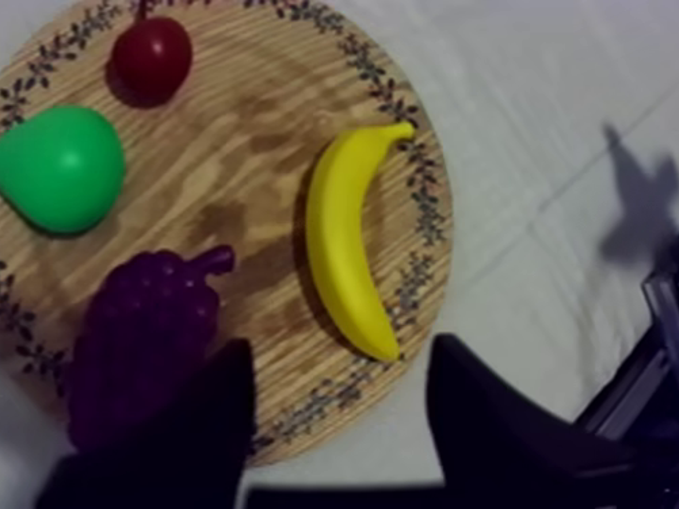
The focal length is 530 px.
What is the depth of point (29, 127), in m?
0.243
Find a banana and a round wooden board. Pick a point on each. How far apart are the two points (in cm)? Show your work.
Banana: at (347, 244), depth ≈ 31.2 cm
Round wooden board: at (247, 178), depth ≈ 33.5 cm
Difference across the image ≈ 7.8 cm
Depth difference = 33.5 − 31.2 = 2.3 cm
Straight-line distance = √(difference across the image² + depth difference²) = √(7.8² + 2.3²) = 8.1 cm
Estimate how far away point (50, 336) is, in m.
0.278
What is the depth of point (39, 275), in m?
0.281
